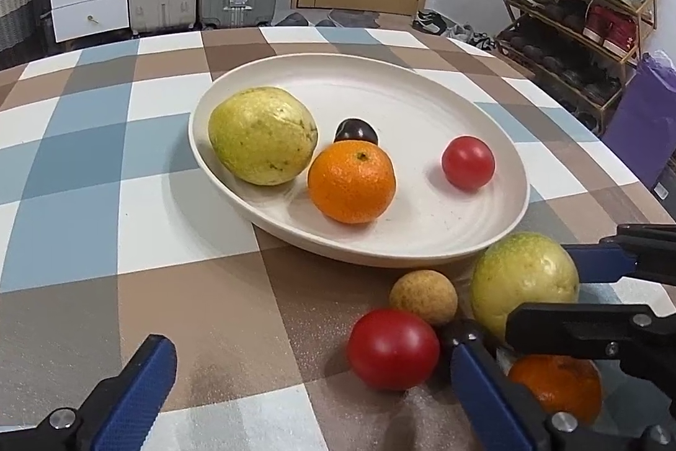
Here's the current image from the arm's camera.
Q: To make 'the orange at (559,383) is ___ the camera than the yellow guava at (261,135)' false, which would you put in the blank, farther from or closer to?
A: farther from
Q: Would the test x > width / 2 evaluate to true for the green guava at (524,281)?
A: yes
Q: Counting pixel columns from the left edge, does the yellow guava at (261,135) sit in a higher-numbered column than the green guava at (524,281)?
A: no
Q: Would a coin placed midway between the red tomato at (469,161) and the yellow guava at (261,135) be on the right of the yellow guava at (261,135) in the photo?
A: yes
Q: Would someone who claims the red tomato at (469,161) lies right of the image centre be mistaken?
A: no
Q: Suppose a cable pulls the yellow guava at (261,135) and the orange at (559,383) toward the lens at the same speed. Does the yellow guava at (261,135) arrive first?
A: no
